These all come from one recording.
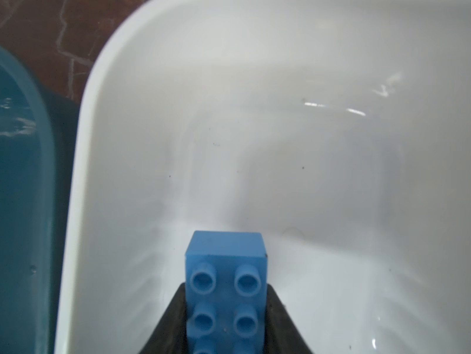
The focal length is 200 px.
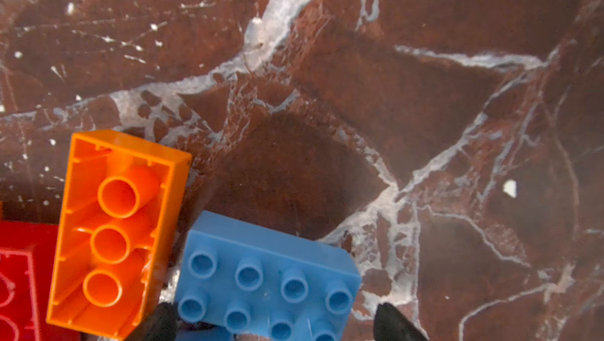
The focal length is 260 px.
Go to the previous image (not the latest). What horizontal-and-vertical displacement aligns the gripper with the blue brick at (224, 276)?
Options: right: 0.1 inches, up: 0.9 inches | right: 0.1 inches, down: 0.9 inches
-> right: 0.1 inches, up: 0.9 inches
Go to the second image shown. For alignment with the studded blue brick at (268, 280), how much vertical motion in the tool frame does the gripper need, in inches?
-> Up: 0.5 inches.
